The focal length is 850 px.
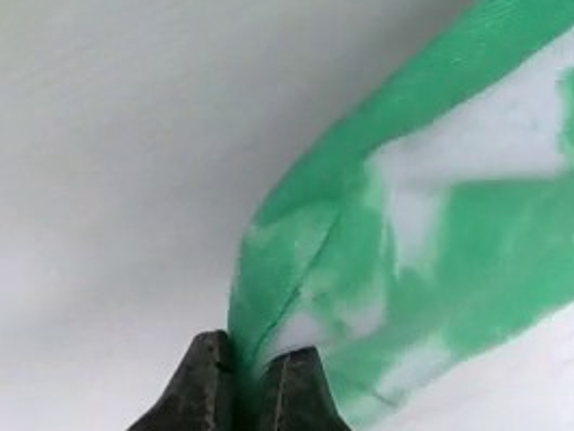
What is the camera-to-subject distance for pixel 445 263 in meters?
0.253

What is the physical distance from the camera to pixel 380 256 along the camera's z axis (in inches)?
9.94

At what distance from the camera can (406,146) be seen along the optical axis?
0.825ft

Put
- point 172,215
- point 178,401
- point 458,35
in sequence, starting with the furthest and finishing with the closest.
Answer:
point 172,215 > point 458,35 > point 178,401

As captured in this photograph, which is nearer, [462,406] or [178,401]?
[178,401]

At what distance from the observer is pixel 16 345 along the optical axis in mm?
310

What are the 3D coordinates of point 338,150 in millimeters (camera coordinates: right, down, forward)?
(16, -19, 260)

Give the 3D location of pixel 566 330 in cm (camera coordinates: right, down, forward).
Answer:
(8.9, 3.7, 26.8)

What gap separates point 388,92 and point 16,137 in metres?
0.124

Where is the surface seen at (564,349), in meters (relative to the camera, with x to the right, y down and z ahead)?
(0.089, 0.043, 0.270)

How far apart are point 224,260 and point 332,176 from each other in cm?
5.0

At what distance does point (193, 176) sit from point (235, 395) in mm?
167

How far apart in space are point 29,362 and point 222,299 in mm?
81

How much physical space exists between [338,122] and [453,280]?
0.059 meters

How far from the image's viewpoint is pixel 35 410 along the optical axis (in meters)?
0.318

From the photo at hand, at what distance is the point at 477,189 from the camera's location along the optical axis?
0.809 ft

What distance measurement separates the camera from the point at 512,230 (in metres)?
0.249

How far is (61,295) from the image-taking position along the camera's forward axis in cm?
29.9

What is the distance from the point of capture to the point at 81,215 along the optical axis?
288 mm

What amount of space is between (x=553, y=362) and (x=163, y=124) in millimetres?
147

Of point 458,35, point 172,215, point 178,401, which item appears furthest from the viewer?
point 172,215

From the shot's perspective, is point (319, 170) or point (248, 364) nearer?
point (248, 364)

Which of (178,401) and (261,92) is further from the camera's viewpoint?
(261,92)
